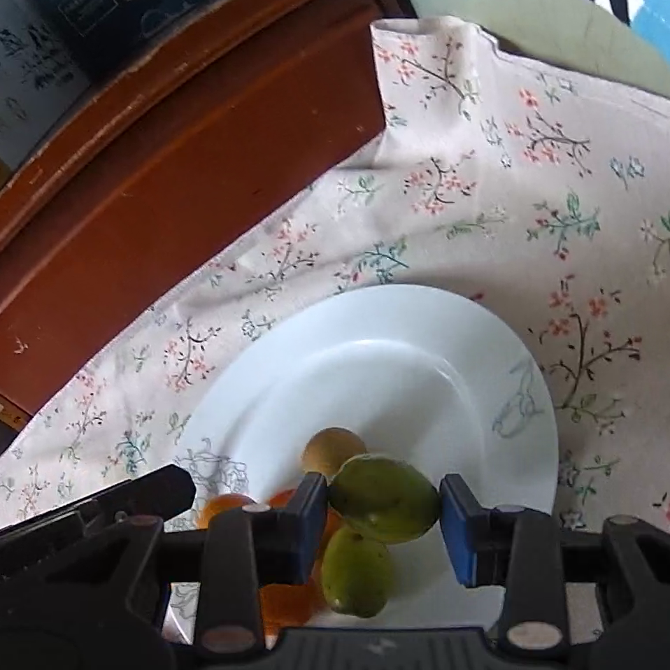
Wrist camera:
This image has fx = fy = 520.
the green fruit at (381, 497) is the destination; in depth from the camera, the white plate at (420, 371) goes closer
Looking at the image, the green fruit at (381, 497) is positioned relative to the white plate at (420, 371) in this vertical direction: down.
